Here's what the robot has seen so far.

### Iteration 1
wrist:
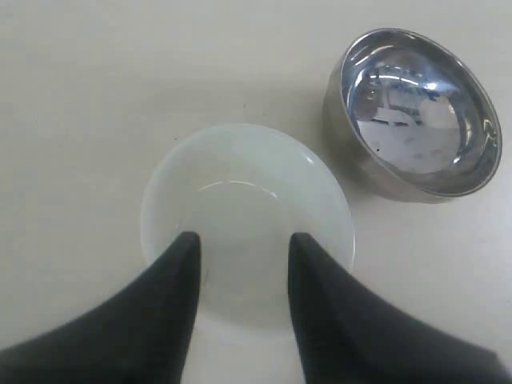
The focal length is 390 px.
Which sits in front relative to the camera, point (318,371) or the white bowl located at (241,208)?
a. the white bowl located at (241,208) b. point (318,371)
b.

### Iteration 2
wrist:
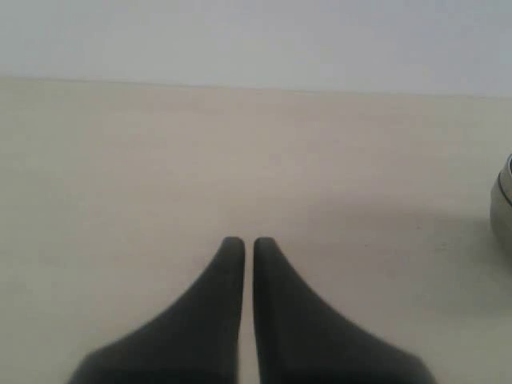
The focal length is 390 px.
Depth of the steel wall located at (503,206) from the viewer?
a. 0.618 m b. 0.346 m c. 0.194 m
b.
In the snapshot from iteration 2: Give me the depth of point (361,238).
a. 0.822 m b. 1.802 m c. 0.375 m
c.
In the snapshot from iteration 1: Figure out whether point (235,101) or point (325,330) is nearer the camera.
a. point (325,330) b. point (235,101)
a.
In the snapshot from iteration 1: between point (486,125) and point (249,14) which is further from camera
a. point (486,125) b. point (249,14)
b.
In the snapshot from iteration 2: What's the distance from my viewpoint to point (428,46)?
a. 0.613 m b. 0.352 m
a.
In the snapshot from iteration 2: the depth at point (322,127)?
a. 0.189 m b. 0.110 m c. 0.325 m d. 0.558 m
d.
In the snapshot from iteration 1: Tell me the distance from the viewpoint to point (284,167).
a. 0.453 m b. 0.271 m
b.
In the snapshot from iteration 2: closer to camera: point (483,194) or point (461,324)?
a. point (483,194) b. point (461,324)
b.
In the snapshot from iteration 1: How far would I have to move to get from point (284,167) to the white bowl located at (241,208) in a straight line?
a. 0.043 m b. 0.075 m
a.
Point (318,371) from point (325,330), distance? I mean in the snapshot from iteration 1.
0.012 m
